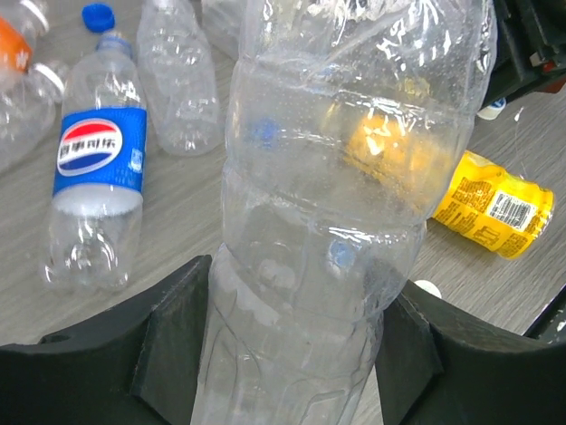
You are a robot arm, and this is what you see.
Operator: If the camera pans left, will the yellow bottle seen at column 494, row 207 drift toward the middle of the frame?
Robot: No
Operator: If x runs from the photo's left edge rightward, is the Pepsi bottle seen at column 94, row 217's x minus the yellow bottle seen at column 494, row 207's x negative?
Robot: Yes
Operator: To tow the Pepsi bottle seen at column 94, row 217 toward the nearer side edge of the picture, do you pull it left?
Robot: Yes
